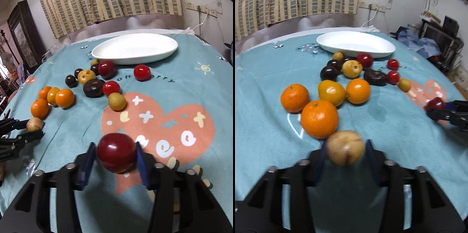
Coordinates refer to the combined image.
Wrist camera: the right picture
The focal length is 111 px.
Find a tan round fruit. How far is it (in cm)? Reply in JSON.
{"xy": [345, 147], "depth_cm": 9.5}
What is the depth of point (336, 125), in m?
0.12
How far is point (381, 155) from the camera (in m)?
0.09
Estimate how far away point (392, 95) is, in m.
0.18
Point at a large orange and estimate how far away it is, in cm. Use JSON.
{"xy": [319, 118], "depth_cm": 11.0}
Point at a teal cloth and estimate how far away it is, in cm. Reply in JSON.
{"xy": [257, 71], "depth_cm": 21.5}
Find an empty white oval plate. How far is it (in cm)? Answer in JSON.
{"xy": [355, 44], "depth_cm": 33.6}
